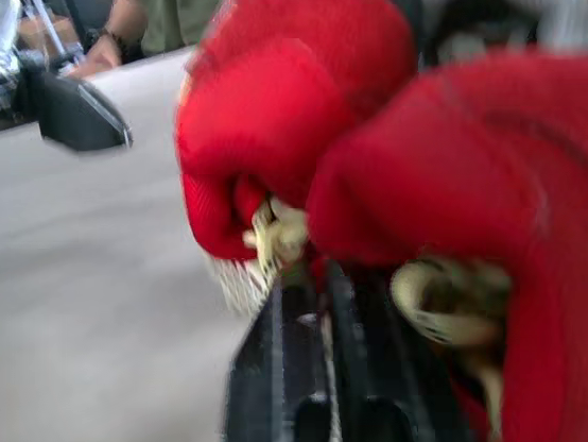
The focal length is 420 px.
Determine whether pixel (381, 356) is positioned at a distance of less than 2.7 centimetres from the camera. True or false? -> false
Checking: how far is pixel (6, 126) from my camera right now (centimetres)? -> approximately 18.7 centimetres
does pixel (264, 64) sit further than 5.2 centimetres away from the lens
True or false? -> true
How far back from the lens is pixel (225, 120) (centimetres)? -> approximately 7.4 centimetres
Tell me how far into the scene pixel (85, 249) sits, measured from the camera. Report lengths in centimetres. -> approximately 29.7 centimetres
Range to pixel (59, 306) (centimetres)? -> approximately 25.9 centimetres
